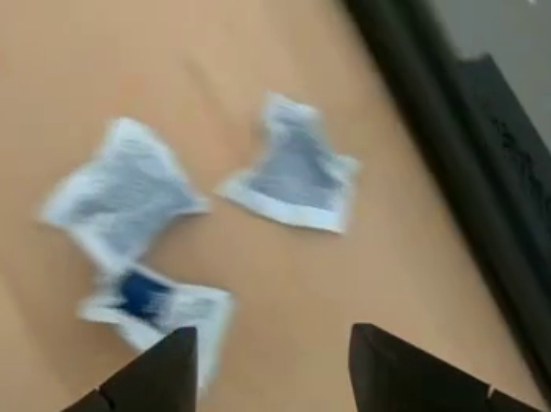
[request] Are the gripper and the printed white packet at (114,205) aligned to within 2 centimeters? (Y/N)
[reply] N.
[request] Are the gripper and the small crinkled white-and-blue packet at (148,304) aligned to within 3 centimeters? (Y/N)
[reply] N.
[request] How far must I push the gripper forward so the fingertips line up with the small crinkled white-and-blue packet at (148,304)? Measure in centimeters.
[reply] 7
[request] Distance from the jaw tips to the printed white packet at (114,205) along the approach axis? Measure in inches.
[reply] 3
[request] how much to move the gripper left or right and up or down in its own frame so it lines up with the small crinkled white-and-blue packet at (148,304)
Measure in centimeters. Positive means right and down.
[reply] (-4, 2)
